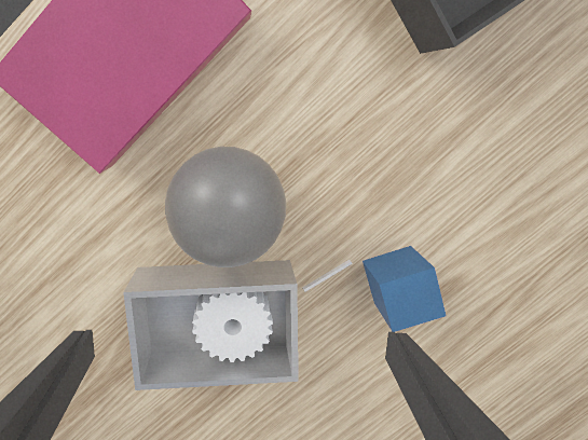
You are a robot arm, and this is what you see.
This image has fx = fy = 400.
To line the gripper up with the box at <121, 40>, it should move 2.6 inches left and 2.9 inches up.
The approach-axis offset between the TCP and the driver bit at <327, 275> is 7.1 inches.
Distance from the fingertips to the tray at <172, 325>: 8.6 inches.
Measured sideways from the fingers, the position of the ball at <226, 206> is 0.3 inches left.
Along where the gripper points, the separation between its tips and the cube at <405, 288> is 5.9 inches.
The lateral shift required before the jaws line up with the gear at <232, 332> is 0.3 inches left.
